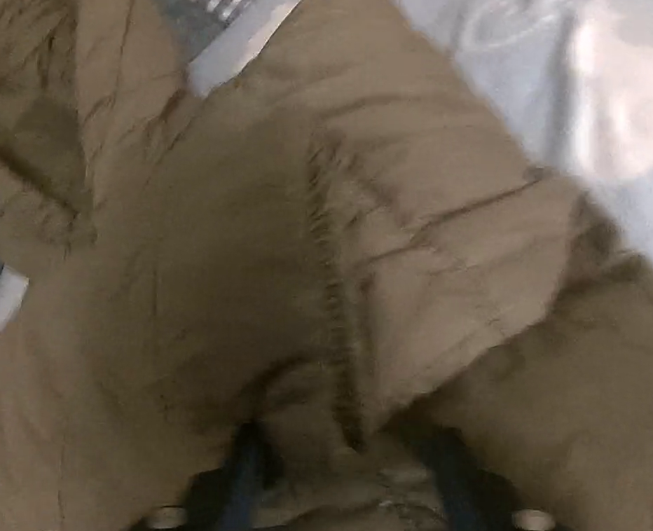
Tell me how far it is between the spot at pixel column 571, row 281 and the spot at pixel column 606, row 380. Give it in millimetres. 34 mm
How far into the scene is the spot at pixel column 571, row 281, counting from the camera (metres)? 0.118 m
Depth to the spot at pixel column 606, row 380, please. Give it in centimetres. 9.7 cm
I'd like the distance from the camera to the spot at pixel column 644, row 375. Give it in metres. 0.091 m
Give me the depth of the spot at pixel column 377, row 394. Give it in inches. 4.7 in
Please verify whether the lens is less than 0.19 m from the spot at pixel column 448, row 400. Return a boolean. true
